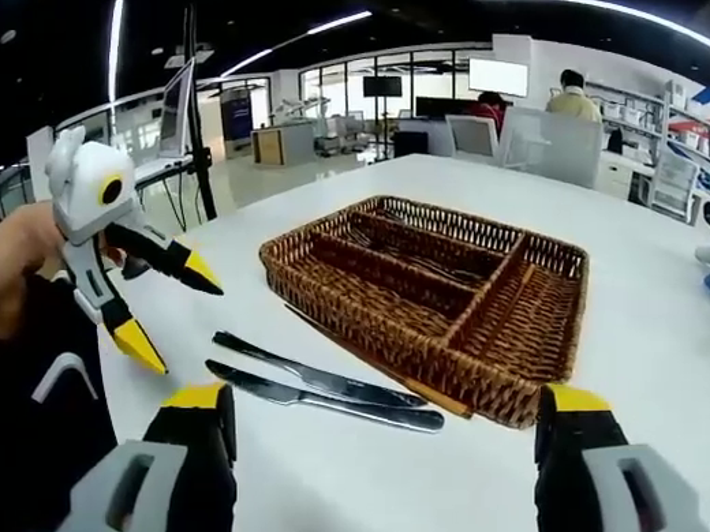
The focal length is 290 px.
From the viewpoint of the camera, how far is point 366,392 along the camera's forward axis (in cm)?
22.1

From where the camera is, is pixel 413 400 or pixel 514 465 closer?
pixel 514 465

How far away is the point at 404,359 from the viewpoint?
0.22 metres

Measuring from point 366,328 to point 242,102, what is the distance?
6.36 metres

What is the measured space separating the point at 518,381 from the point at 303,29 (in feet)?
17.91

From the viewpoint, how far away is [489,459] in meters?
0.15

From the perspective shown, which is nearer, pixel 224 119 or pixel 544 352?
pixel 544 352

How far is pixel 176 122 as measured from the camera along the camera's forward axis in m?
0.55

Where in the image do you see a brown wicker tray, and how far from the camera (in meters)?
[380, 352], 0.243 meters

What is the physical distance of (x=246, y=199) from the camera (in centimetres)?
324.4

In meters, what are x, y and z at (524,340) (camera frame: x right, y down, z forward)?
(0.164, 0.074, 0.240)

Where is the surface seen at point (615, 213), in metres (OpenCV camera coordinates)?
(0.697, -0.141, 0.535)

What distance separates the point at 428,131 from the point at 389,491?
4351mm

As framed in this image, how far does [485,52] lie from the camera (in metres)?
3.60

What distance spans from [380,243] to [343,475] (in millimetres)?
323

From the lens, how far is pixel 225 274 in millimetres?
398

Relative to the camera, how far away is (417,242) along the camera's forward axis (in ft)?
1.25

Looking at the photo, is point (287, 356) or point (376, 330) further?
point (287, 356)
